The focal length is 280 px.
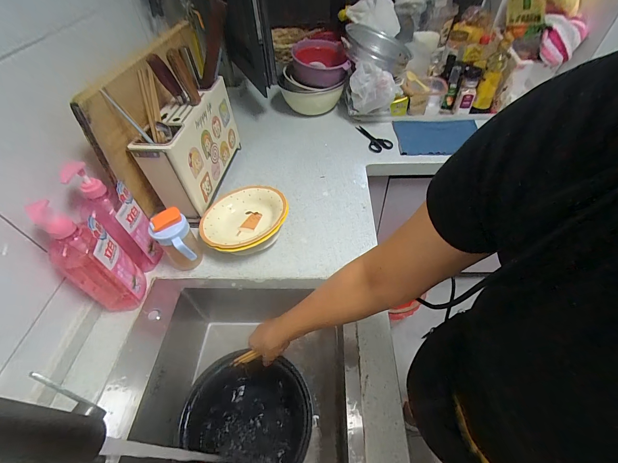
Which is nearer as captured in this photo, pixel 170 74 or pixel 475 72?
pixel 170 74

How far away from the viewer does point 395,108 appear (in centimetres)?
99.6

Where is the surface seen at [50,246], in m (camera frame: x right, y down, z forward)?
(-0.442, 0.025, 0.484)

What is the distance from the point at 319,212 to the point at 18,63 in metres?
0.647

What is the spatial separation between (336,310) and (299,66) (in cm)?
90.3

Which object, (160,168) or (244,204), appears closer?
(160,168)

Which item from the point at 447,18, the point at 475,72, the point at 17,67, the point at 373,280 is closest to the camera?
the point at 373,280

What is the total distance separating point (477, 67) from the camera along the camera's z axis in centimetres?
100.0

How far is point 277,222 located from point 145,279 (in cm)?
31.4

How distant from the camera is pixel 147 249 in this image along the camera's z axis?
2.078 ft

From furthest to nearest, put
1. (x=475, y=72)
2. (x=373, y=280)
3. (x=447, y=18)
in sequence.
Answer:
(x=447, y=18) → (x=475, y=72) → (x=373, y=280)

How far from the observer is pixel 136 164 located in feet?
1.946

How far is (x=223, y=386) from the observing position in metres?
0.621

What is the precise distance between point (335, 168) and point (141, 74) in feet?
1.762

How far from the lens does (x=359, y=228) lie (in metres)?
0.711

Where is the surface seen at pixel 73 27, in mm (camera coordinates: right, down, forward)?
(-434, -375, 520)

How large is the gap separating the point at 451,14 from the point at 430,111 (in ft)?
1.365

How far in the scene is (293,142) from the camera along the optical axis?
42.14 inches

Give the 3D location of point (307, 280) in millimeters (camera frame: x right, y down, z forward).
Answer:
(-4, 106, 619)

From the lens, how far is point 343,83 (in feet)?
3.276

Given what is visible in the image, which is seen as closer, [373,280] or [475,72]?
[373,280]

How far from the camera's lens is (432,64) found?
42.66 inches

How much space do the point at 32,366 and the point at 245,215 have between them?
0.470 m
